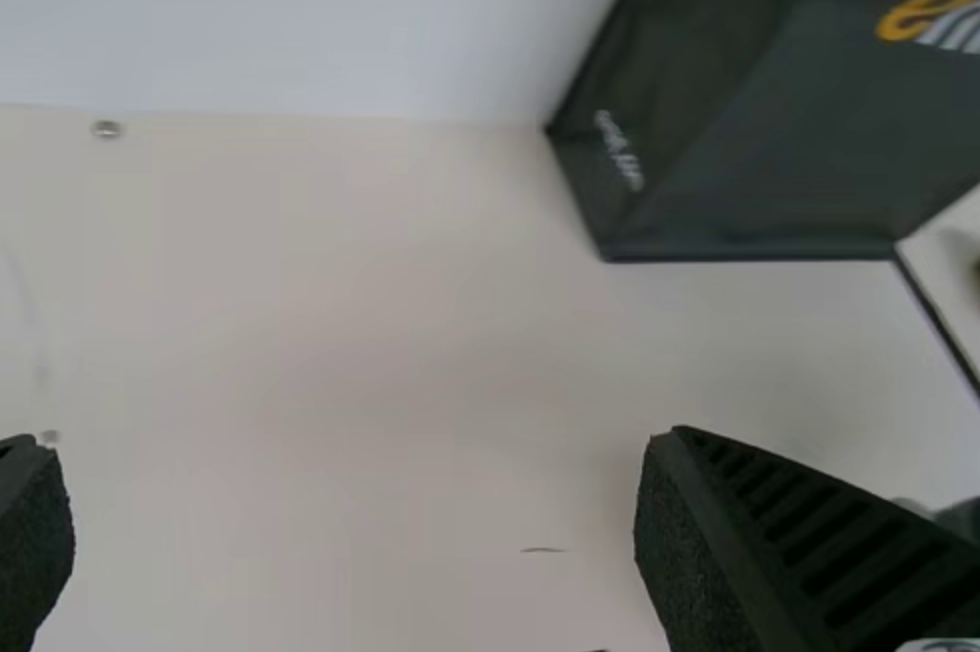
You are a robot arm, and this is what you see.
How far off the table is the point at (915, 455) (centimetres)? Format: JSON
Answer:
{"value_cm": 0.0}
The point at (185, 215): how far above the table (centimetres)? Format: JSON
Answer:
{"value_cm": 0.0}
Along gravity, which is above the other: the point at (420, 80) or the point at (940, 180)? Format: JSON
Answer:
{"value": "point at (940, 180)"}
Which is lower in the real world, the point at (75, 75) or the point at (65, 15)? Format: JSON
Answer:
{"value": "point at (75, 75)"}
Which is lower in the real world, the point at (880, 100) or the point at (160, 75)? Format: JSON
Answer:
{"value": "point at (160, 75)"}
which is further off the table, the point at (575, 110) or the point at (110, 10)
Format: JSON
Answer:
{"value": "point at (110, 10)"}
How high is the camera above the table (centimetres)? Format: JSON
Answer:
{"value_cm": 37.2}
